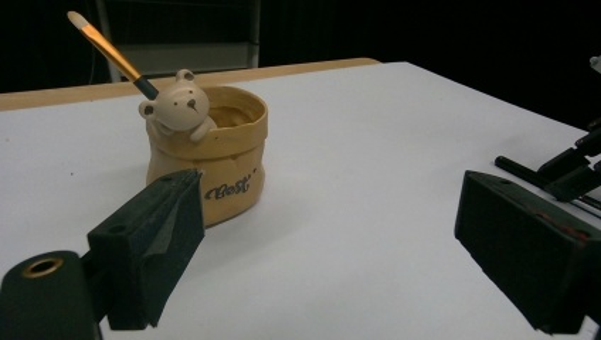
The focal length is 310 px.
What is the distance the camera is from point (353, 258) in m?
0.212

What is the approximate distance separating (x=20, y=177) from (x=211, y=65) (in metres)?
1.667

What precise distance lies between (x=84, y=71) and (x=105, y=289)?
1.844 m

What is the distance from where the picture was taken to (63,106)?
0.324 m

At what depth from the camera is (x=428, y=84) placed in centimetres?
56.6

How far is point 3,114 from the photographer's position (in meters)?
0.297

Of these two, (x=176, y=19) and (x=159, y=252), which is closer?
(x=159, y=252)

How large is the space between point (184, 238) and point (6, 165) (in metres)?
0.255

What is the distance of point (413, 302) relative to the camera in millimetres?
191

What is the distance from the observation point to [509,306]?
0.197 meters

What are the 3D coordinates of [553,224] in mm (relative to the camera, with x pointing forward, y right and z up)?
(63, 52, -11)

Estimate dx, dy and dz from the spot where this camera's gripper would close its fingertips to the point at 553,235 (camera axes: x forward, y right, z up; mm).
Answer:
(-51, 42, -6)

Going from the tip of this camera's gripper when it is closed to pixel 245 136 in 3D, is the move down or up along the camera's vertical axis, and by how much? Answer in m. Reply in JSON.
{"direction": "up", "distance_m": 0.029}

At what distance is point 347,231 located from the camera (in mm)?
232

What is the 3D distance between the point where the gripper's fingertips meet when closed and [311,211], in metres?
0.134

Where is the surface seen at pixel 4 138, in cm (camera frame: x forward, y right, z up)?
(26.7, -25.9, 2.9)

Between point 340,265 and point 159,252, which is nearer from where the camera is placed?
point 159,252

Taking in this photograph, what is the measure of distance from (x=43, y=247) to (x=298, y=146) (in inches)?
8.62

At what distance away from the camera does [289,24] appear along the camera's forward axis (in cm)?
205.9

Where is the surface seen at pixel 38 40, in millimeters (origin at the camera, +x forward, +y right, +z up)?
(1225, -1051, 523)

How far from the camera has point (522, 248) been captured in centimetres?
6.9

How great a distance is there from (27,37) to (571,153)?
163.4 centimetres

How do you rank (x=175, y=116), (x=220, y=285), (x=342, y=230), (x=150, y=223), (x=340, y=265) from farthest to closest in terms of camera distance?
(x=342, y=230) → (x=340, y=265) → (x=220, y=285) → (x=175, y=116) → (x=150, y=223)

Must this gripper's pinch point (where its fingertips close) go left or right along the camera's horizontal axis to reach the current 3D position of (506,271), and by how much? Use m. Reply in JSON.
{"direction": "right", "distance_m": 0.040}

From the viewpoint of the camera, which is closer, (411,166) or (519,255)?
(519,255)

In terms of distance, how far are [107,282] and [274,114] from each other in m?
0.329

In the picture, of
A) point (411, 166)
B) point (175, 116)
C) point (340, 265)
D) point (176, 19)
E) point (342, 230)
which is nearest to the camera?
point (175, 116)
